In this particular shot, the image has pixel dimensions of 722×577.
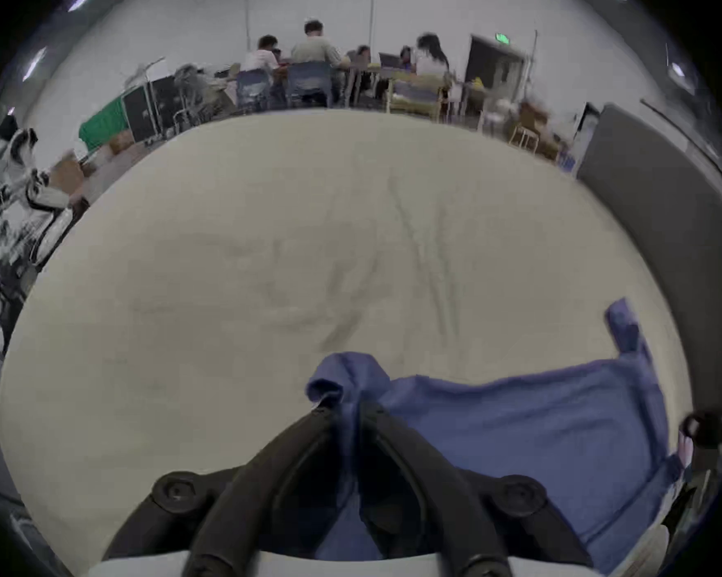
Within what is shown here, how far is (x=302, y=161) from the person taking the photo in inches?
16.03

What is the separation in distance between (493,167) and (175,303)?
2.593 ft

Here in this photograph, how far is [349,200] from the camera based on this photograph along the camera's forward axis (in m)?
0.330

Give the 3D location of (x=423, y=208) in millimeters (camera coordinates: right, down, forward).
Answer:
(97, -124, 341)

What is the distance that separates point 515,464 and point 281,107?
12.305 ft

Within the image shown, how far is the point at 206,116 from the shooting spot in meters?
2.319

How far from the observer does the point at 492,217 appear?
0.364m

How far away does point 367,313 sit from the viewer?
8.58 inches

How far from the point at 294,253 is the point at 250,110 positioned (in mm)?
3955

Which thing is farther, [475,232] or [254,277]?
[475,232]

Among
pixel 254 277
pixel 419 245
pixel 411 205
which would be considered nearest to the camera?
pixel 254 277

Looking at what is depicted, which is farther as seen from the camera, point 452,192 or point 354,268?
point 452,192

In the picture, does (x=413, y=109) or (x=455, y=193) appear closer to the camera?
(x=455, y=193)

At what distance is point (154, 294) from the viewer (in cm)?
19.8

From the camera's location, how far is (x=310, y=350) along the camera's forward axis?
18.9cm

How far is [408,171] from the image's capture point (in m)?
0.421

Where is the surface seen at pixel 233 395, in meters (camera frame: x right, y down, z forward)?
(-0.102, 0.086, 0.156)

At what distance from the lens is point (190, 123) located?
2713mm

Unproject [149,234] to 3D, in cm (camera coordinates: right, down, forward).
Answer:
(-32.5, -8.9, 25.5)

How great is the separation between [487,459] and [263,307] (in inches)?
9.27

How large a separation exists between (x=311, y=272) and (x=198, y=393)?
16.1cm

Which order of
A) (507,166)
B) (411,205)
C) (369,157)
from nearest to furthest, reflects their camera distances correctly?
(411,205) → (369,157) → (507,166)

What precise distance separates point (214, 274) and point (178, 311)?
58mm
